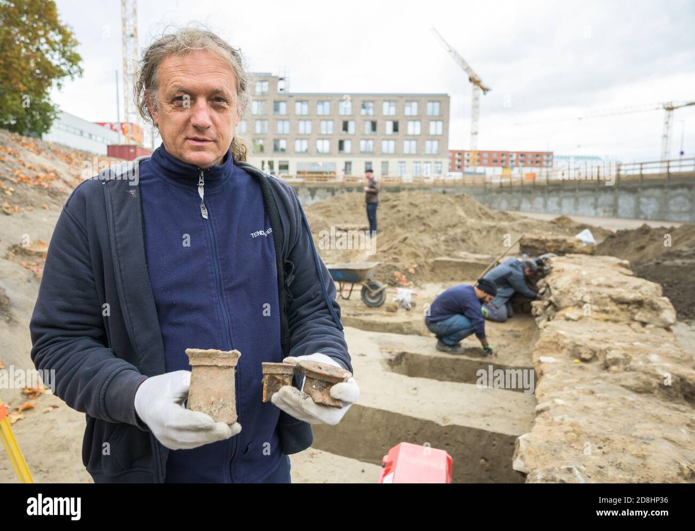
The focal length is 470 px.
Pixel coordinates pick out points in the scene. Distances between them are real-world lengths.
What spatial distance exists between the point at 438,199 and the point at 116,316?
1865 cm

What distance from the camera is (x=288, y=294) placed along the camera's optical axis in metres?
1.57

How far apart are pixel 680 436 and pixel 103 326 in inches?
116

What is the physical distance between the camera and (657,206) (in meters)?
19.6

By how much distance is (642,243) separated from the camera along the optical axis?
12.8 metres

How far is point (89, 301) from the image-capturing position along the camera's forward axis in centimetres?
126

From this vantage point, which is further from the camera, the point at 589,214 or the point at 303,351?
the point at 589,214

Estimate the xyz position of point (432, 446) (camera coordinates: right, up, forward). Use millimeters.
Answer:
(805, -1721, 4422)

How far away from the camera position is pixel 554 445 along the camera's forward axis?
256 centimetres

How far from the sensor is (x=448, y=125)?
144ft

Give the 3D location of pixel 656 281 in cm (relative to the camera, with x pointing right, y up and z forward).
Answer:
(653, -34, 983)

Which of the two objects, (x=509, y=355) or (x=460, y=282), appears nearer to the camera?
(x=509, y=355)

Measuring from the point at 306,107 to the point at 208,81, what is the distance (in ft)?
147

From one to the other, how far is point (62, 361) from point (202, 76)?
88cm

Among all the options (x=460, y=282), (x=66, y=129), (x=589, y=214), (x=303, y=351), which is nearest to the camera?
(x=303, y=351)

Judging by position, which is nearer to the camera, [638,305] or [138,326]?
[138,326]

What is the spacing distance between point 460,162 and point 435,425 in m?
71.4

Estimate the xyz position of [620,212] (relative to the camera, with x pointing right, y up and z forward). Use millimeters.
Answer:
(12366, 2398, 21094)

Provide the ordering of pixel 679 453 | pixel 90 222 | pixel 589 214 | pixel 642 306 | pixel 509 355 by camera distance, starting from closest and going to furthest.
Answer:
pixel 90 222, pixel 679 453, pixel 642 306, pixel 509 355, pixel 589 214

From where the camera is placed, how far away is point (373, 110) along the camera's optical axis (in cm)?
4375

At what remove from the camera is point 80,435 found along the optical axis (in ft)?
13.2

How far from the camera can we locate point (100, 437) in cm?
133

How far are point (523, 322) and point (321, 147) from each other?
38.1m
